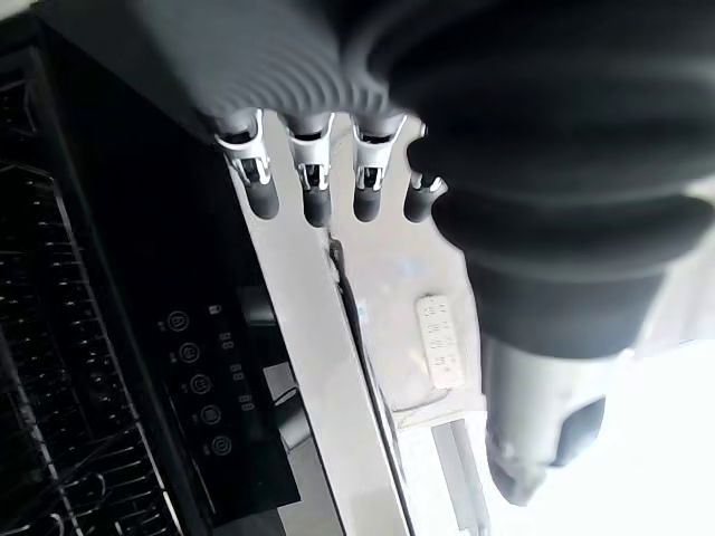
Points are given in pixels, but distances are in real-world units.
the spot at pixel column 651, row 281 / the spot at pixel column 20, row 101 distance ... 13 inches.
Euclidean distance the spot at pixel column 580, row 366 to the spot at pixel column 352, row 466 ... 7 inches.
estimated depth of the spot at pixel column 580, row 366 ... 3 inches.
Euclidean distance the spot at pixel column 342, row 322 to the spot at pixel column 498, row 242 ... 6 inches.
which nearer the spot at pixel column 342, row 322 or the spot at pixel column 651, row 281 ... The spot at pixel column 651, row 281.
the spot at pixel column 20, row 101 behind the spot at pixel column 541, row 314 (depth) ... 6 inches.
